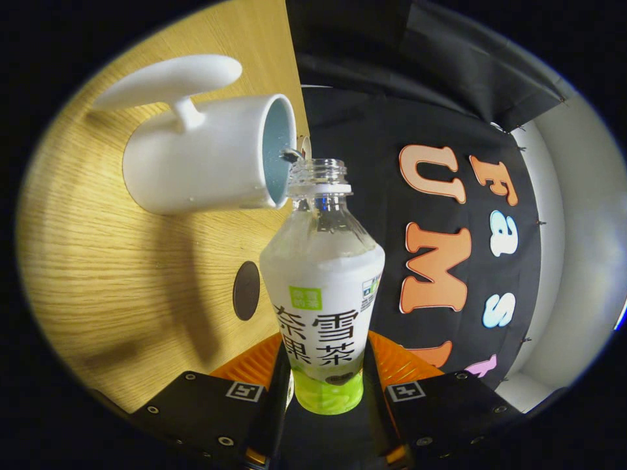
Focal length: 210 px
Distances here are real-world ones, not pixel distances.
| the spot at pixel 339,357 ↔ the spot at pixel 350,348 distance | 8 millimeters. |
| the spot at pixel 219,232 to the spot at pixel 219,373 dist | 183 millimeters. |
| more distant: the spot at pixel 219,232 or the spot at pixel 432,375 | The spot at pixel 219,232. |
